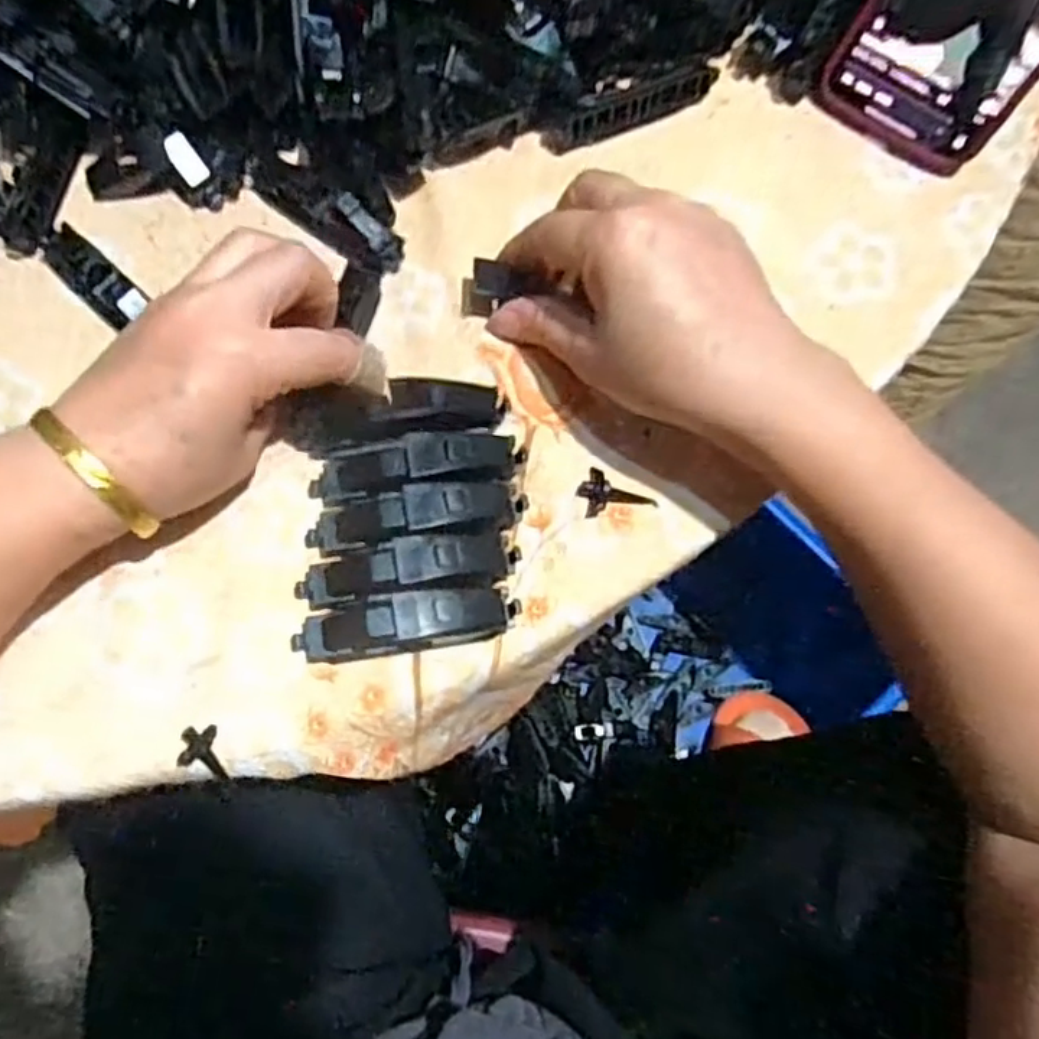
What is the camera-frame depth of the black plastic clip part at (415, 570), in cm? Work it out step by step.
Opposite edges: (302, 582), (508, 553)
Physical span across the view ≈ 7.7 cm
Span in pixels = √((508 − 302)² + (582 − 553)²) = 208 px
Focal length ≈ 840 px
Depth = focal length × physical span ÷ span in pixels = 840 × 7.7 ÷ 208 = 31.1 cm
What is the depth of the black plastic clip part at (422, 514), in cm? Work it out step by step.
Opposite edges: (309, 531), (513, 499)
Physical span across the view ≈ 7.8 cm
Span in pixels = √((513 − 309)² + (531 − 499)²) = 206 px
Depth = focal length × physical span ÷ span in pixels = 840 × 7.8 ÷ 206 = 31.8 cm
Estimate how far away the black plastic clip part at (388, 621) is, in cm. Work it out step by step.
Opposite edges: (291, 642), (511, 608)
Physical span across the view ≈ 8.1 cm
Span in pixels = √((511 − 291)² + (642 − 608)²) = 223 px
Depth = focal length × physical span ÷ span in pixels = 840 × 8.1 ÷ 223 = 30.5 cm
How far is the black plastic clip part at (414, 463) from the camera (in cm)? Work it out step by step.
Opposite edges: (314, 481), (515, 452)
Physical span across the view ≈ 7.8 cm
Span in pixels = √((515 − 314)² + (481 − 452)²) = 203 px
Depth = focal length × physical span ÷ span in pixels = 840 × 7.8 ÷ 203 = 32.3 cm
